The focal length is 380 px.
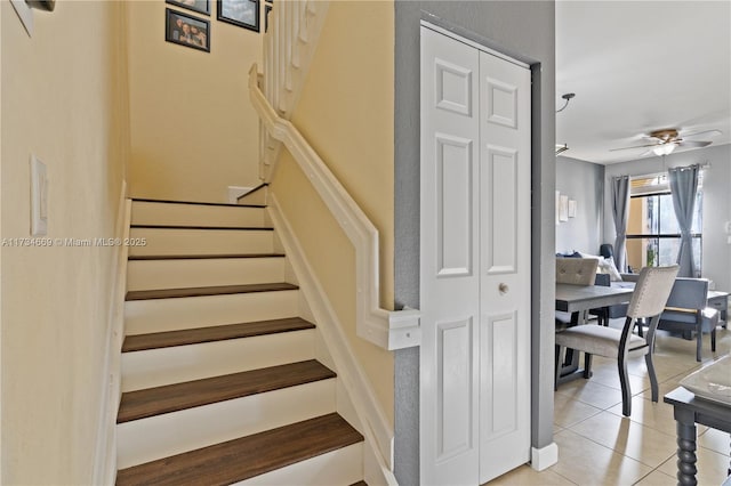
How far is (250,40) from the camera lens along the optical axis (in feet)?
12.9

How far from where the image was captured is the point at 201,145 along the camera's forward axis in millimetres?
3678

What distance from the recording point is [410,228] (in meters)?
1.55

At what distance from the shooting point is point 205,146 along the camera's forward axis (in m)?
3.70

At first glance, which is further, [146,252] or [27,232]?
[146,252]

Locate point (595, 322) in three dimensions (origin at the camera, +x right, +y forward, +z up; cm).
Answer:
(325, 541, -112)

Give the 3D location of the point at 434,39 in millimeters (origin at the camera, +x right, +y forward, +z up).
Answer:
(295, 1635, 870)

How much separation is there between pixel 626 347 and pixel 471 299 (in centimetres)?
165

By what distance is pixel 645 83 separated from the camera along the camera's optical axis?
3.92 m

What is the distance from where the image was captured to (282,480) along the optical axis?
4.60 feet

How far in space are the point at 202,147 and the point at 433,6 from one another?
2791 millimetres

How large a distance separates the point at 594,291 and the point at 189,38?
426 centimetres

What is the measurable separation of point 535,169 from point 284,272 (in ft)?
5.13

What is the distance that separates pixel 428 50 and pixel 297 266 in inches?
52.0

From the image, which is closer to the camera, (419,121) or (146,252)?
(419,121)

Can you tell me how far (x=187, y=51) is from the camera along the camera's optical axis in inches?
141

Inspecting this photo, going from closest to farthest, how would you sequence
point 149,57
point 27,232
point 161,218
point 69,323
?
point 27,232 → point 69,323 → point 161,218 → point 149,57

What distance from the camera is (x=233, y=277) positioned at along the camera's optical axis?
2.31m

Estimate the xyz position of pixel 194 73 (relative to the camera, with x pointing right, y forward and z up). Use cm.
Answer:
(-162, 362, 160)

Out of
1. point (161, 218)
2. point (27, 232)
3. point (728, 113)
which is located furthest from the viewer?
point (728, 113)

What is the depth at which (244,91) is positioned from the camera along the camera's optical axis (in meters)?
3.91

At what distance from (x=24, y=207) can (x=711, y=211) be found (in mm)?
8471

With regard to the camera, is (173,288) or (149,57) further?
(149,57)
